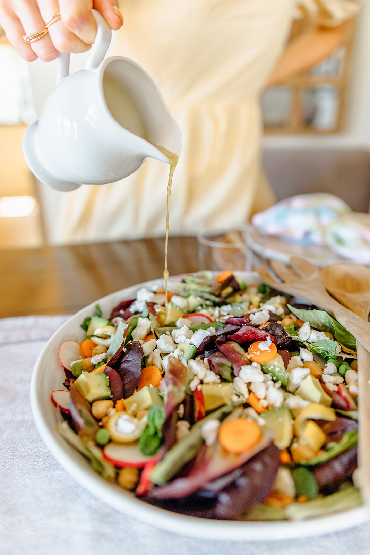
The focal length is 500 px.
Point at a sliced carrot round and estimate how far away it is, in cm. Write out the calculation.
Position in the image: (239, 435)
Opposite edges: (218, 439), (260, 431)
Apparent span = sqrt((260 - 218)^2 + (439 - 431)^2) = 43 px
True span: about 2.5 cm
Depth = focal length * true span / apparent span = 500 * 2.5 / 43 = 29.1 cm
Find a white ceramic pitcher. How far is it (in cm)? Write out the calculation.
Position in the image: (94, 125)
Opposite edges: (42, 181), (145, 71)
Apparent span = sqrt((145 - 42)^2 + (181 - 71)^2) = 151 px
True span: about 10.8 cm
Depth = focal length * true span / apparent span = 500 * 10.8 / 151 = 35.8 cm
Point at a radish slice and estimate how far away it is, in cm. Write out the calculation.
Position in the image: (125, 455)
Opposite edges: (102, 451), (151, 459)
Apparent span = sqrt((151 - 102)^2 + (459 - 451)^2) = 50 px
True span: about 2.9 cm
Depth = focal length * true span / apparent span = 500 * 2.9 / 50 = 29.0 cm
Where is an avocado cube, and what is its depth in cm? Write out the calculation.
Position in the image: (280, 426)
Opposite edges: (275, 408), (285, 448)
Apparent span = sqrt((285 - 275)^2 + (448 - 408)^2) = 41 px
True span: about 2.6 cm
Depth = focal length * true span / apparent span = 500 * 2.6 / 41 = 31.7 cm
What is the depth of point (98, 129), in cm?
33.8
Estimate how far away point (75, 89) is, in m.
0.35
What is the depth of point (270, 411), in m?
0.32
